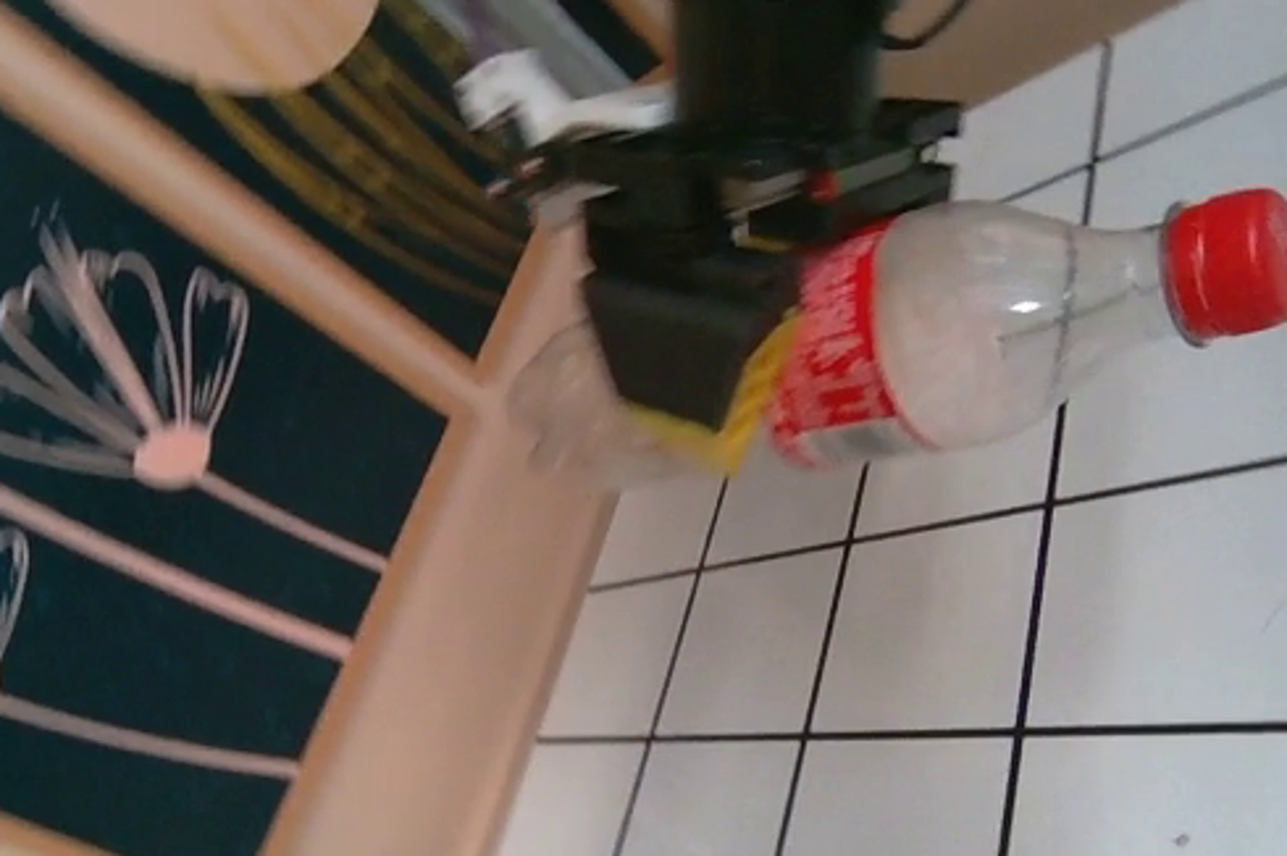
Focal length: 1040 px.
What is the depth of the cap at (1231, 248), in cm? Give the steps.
True span ~ 2.8 cm
Endpoints: (1223, 196), (1245, 331)
Apparent span = sqrt((1245 - 1223)**2 + (331 - 196)**2) = 137 px
Distance = focal length * true span / apparent span = 1040 * 2.8 / 137 = 21.3 cm
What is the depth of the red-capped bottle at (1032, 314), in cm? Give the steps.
True span ~ 4.9 cm
Endpoints: (1019, 210), (1046, 413)
Apparent span = sqrt((1046 - 1019)**2 + (413 - 210)**2) = 205 px
Distance = focal length * true span / apparent span = 1040 * 4.9 / 205 = 24.9 cm
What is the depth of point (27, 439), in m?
0.499
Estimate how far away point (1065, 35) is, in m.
0.608
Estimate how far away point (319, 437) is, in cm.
59.7
